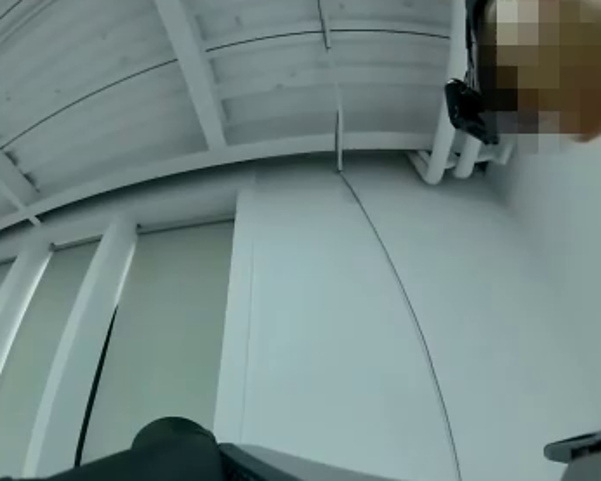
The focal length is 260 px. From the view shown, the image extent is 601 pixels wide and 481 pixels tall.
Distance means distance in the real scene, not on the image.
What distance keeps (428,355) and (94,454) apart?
5.051 ft

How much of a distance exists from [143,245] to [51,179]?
1.085 m

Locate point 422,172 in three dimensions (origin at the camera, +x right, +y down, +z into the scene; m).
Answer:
(0.683, -0.386, 1.529)

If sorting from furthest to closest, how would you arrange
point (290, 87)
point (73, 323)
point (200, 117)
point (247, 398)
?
point (290, 87) → point (200, 117) → point (73, 323) → point (247, 398)

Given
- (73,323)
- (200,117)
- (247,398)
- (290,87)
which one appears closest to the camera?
(247,398)

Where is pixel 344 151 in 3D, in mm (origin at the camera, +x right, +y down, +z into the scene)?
(292, -565, 1774)

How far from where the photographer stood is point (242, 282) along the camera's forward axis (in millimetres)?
1096

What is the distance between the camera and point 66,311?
120.0cm

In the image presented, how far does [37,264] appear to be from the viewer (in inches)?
57.17

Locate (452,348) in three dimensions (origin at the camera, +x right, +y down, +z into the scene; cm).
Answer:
(57.5, 35.2, 90.5)

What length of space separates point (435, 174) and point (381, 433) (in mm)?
1287

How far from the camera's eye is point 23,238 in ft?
4.896

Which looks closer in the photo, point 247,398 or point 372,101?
point 247,398

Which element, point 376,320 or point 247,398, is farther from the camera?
point 376,320

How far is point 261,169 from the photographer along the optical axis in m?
1.700

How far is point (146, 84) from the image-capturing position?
1.308 m

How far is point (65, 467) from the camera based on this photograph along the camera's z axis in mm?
566

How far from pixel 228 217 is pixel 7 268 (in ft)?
7.437

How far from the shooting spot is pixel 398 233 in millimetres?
1279

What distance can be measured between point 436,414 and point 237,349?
73.1cm

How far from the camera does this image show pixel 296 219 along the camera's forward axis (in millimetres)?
1359

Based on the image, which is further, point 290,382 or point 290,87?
point 290,87

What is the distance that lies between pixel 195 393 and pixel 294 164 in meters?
1.432
